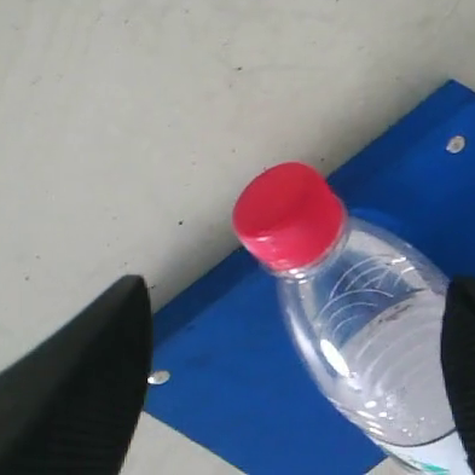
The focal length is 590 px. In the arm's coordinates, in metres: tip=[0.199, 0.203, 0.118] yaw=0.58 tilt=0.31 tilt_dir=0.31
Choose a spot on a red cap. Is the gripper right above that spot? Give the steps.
Red cap: pixel (287, 212)
Where the gripper would land: (206, 108)
Gap right in the picture ≈ 0.012 m
Gap up in the picture ≈ -0.009 m
Picture right, in the arm's axes = (cos(yaw), sin(yaw)) = (cos(0.58), sin(0.58)) = (0.836, 0.548)
Picture up, in the arm's axes = (-sin(yaw), cos(yaw)) = (-0.548, 0.836)
Move = gap right × picture right + gap up × picture up = 0.012 × (0.836, 0.548) + (-0.009) × (-0.548, 0.836) = (0.015, -0.001) m
Goal = tip + move = (0.199, 0.203) + (0.015, -0.001) = (0.214, 0.202) m
Length of the move = √(0.015² + (-0.001)²) = 0.015 m
Lined up (within 0.02 m)? 0.015 < 0.02, so yes
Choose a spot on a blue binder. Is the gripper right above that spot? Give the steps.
Blue binder: pixel (465, 222)
Where the gripper would land: (206, 108)
Gap right in the picture ≈ 0.106 m
Gap up in the picture ≈ -0.052 m
Picture right, in the arm's axes = (cos(yaw), sin(yaw)) = (cos(0.58), sin(0.58)) = (0.836, 0.548)
Picture up, in the arm's axes = (-sin(yaw), cos(yaw)) = (-0.548, 0.836)
Move = gap right × picture right + gap up × picture up = 0.106 × (0.836, 0.548) + (-0.052) × (-0.548, 0.836) = (0.117, 0.015) m
Goal = tip + move = (0.199, 0.203) + (0.117, 0.015) = (0.316, 0.218) m
Length of the move = √(0.117² + 0.015²) = 0.118 m
Lined up (within 0.02 m)? 0.118 ≥ 0.02, so no
